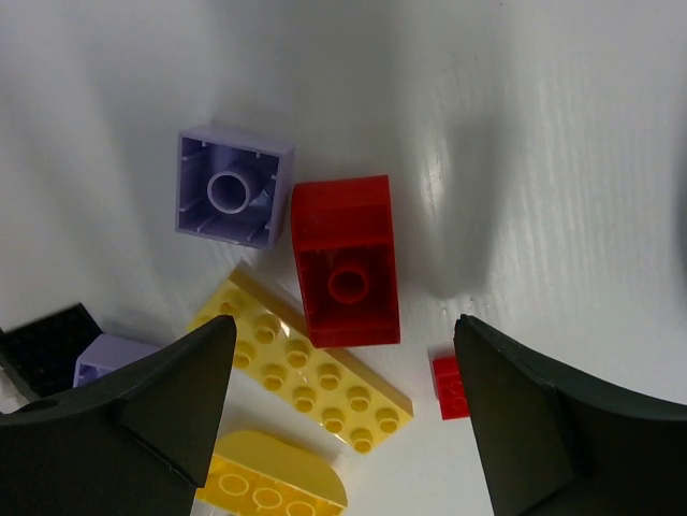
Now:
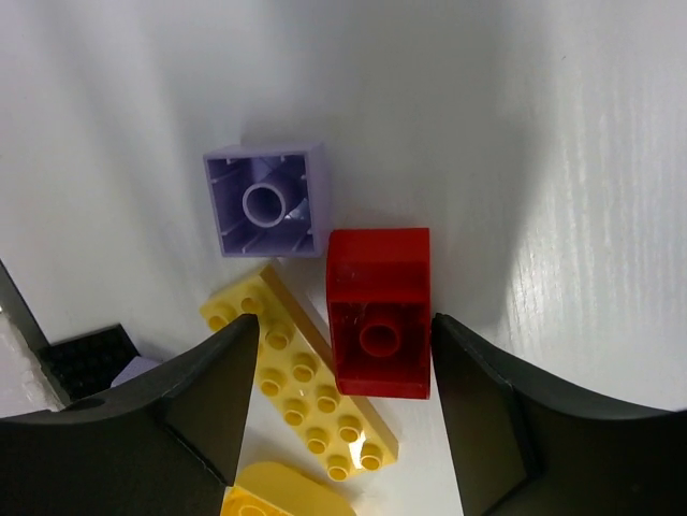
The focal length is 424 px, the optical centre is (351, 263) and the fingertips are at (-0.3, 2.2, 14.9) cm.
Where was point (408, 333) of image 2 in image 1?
[375, 276]
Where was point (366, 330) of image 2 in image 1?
[334, 277]
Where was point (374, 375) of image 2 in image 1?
[345, 324]
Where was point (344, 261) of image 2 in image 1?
[307, 212]
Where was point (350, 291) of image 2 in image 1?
[316, 240]
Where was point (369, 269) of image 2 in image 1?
[332, 216]
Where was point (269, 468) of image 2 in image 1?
[246, 436]
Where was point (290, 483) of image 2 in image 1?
[268, 449]
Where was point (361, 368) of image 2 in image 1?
[332, 317]
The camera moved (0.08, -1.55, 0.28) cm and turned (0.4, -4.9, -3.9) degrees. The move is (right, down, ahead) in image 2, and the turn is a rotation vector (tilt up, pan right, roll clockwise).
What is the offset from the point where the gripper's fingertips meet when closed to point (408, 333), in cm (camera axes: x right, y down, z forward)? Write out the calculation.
Match in image 1: (375, 276)
Lens distortion: small
With the camera's turn undone = (375, 276) rotated by (-0.4, 4.9, 3.9) degrees = (411, 282)
Parallax in y = 282 - 333 = -51 px
Pixels from centre = 282 - 263 = 19 px
Depth = (focal length * move down - pixels from centre * move ahead) / parallax = (424 * (-1.55) - 19 * 0.28) / (-51) = (-657.2 - 5.32) / (-51) = -662.52 / (-51) = 13.0 cm
Right of the camera = (x - centre x) * depth / focal length = (408 - 351) * 13.0 / 424 = 1.7 cm
Down from the camera = (y - centre y) * depth / focal length = (333 - 263) * 13.0 / 424 = 2.1 cm
From the fingertips = (right, down, depth) - fingertips = (1.7, 2.1, 13.0) - (-0.3, 2.2, 14.9) = (2.0, -0.1, -1.9) cm
Is that point where the fingertips would close? maybe
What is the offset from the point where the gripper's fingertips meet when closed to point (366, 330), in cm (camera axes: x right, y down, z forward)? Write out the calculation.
Match in image 1: (334, 277)
Lens distortion: small
With the camera's turn undone = (334, 277) rotated by (-0.4, 4.9, 3.9) degrees = (369, 280)
Parallax in y = 280 - 330 = -50 px
Pixels from centre = 280 - 263 = 17 px
Depth = (focal length * move down - pixels from centre * move ahead) / parallax = (424 * (-1.55) - 17 * 0.28) / (-50) = (-657.2 - 4.76) / (-50) = -661.96 / (-50) = 13.2 cm
Right of the camera = (x - centre x) * depth / focal length = (366 - 351) * 13.2 / 424 = 0.5 cm
Down from the camera = (y - centre y) * depth / focal length = (330 - 263) * 13.2 / 424 = 2.1 cm
From the fingertips = (right, down, depth) - fingertips = (0.5, 2.1, 13.2) - (-0.3, 2.2, 14.9) = (0.8, -0.1, -1.7) cm
Is that point where the fingertips would close? maybe
